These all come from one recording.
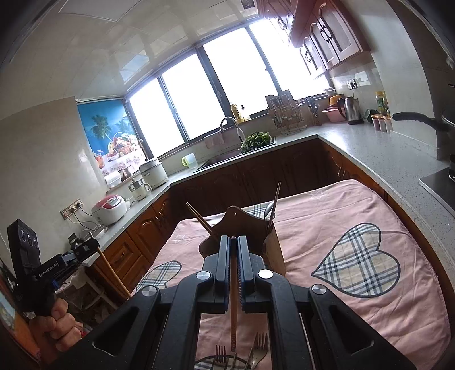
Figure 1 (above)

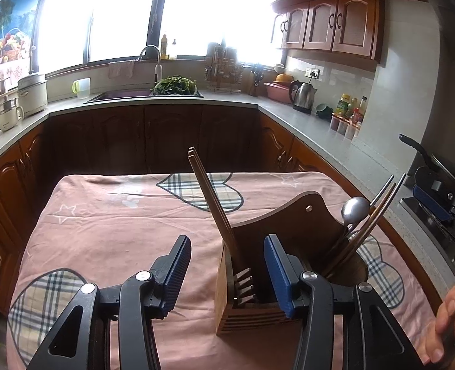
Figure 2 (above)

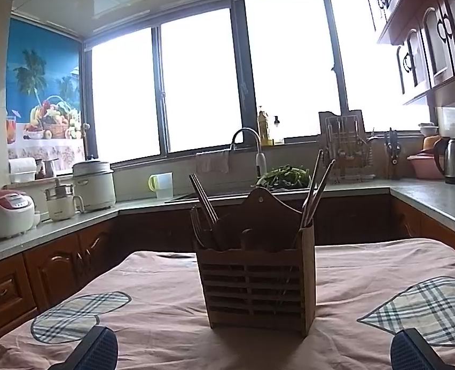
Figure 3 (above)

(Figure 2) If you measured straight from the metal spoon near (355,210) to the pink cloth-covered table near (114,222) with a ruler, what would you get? Around 0.38 meters.
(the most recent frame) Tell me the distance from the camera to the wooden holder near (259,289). Around 0.40 meters.
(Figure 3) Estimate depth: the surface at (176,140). Around 2.47 meters.
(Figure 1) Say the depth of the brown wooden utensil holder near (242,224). Around 0.34 meters.
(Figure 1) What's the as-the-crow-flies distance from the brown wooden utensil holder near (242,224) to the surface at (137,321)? Around 0.30 meters.
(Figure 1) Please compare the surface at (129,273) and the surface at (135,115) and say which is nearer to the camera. The surface at (129,273).
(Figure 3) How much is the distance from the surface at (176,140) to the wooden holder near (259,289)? Around 2.17 meters.
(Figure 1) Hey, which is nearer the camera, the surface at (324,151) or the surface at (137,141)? The surface at (324,151).
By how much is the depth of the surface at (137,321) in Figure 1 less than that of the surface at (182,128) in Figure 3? 2.41 meters.
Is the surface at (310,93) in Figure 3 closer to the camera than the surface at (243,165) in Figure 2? No.
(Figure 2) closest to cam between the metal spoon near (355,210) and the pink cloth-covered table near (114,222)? The metal spoon.
